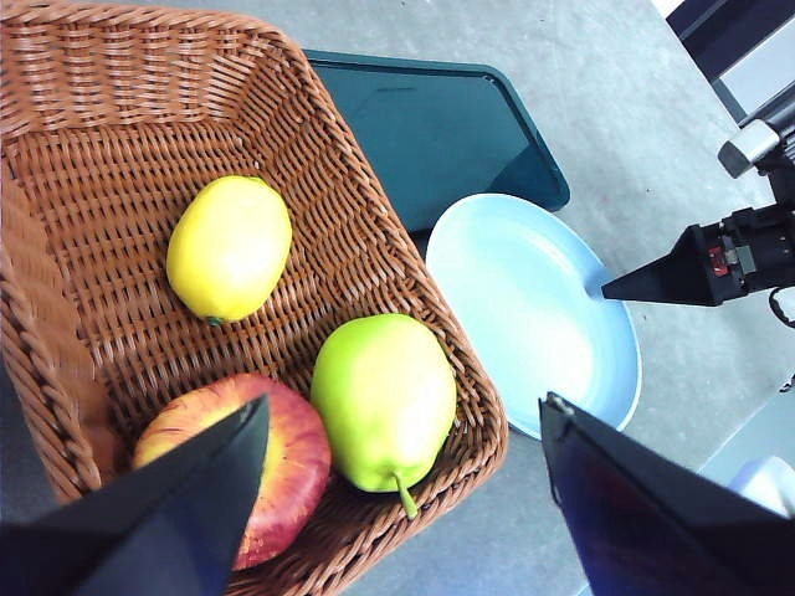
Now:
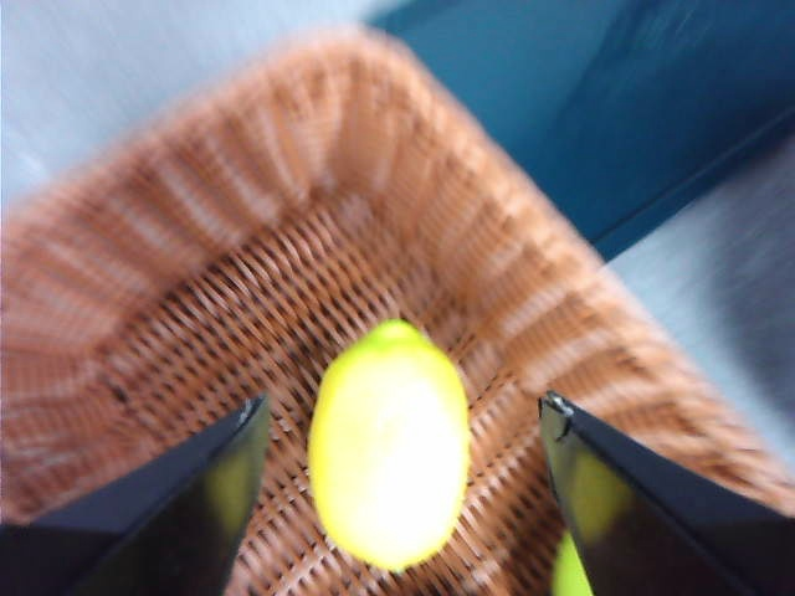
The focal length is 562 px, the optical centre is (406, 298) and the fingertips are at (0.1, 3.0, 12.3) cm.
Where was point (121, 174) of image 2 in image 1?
[90, 16]
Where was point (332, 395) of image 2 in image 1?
[204, 198]
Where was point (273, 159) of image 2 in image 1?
[192, 73]
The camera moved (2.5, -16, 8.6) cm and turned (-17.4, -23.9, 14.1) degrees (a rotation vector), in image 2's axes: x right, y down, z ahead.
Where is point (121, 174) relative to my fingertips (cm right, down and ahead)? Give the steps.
In image 1: (90, 16)
Lens distortion: small
Without the rotation = (90, 16) rotated by (17.4, 23.9, -14.1) degrees = (243, -101)
Disparity in y = -101 − 174 = -275 px
Pixels from centre = -101 − 298 = -399 px
Depth = (focal length × move down − pixels from centre × move ahead) ÷ disparity = (562 × (-16) − (-399) × 8.6) ÷ (-275) = (-8992 − (-3431.4)) ÷ (-275) = -5560.6 ÷ (-275) = 20.2 cm
Right of the camera = (x − centre x) × depth ÷ focal length = (121 − 406) × 20.2 ÷ 562 = -10.2 cm
Down from the camera = (y − centre y) × depth ÷ focal length = (174 − 298) × 20.2 ÷ 562 = -4.5 cm
From the fingertips = (right, down, depth) − fingertips = (-10.2, -4.5, 20.2) − (0.1, 3.0, 12.3) = (-10.3, -7.5, 7.9) cm
Would closing now pinch that exact spot? no
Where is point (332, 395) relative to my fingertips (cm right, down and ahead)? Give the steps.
In image 1: (204, 198)
Lens distortion: small
Without the rotation = (204, 198) rotated by (17.4, 23.9, -14.1) degrees = (399, 46)
Disparity in y = 46 − 395 = -349 px
Pixels from centre = 46 − 298 = -252 px
Depth = (focal length × move down − pixels from centre × move ahead) ÷ disparity = (562 × (-16) − (-252) × 8.6) ÷ (-349) = (-8992 − (-2167.2)) ÷ (-349) = -6824.8 ÷ (-349) = 19.6 cm
Right of the camera = (x − centre x) × depth ÷ focal length = (332 − 406) × 19.6 ÷ 562 = -2.6 cm
Down from the camera = (y − centre y) × depth ÷ focal length = (395 − 298) × 19.6 ÷ 562 = 3.4 cm
From the fingertips = (right, down, depth) − fingertips = (-2.6, 3.4, 19.6) − (0.1, 3.0, 12.3) = (-2.7, 0.4, 7.3) cm
Would closing now pinch that exact spot? no
